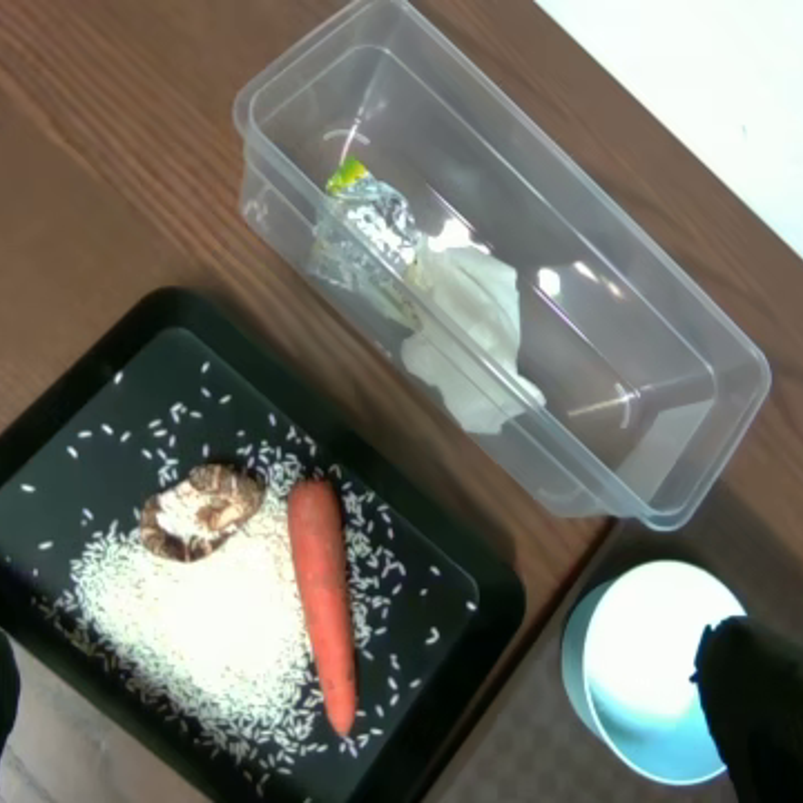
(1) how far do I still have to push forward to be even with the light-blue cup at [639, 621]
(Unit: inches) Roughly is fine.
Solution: 11 inches
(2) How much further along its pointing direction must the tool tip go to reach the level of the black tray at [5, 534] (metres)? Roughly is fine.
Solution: 0.23 metres
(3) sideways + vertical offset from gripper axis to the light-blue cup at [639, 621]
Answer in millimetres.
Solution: right 174 millimetres / down 250 millimetres
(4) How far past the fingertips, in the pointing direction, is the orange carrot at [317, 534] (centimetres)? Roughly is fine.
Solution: 25 centimetres
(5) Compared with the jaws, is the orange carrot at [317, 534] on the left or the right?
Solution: left
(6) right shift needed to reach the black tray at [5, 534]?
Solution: no
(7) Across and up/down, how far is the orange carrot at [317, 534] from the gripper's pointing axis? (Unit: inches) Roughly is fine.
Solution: left 1 inch / down 6 inches
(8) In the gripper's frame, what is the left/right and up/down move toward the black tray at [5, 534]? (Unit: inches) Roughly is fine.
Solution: left 7 inches / down 6 inches
